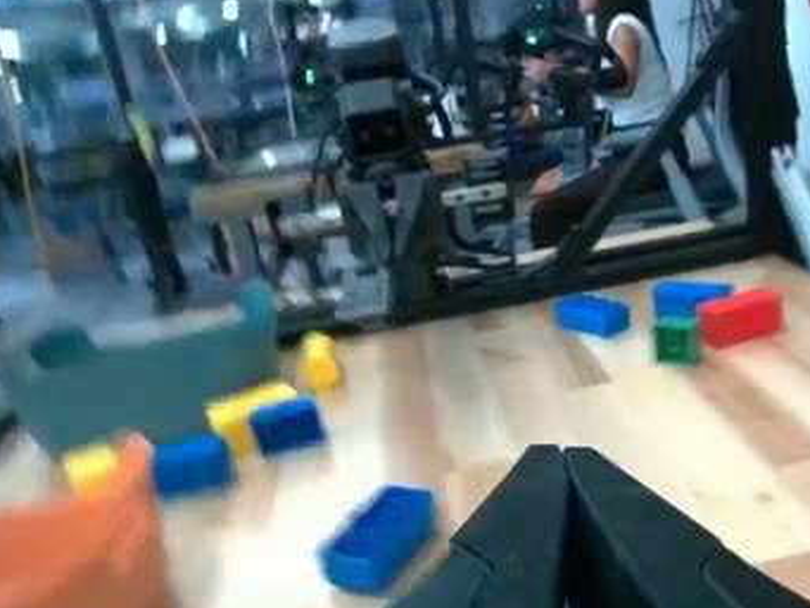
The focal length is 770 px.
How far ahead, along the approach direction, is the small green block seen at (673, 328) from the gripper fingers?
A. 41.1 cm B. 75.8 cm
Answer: A.
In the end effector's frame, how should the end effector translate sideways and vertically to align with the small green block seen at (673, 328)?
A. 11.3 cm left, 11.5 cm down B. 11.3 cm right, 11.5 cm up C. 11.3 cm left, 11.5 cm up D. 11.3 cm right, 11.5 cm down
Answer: D.
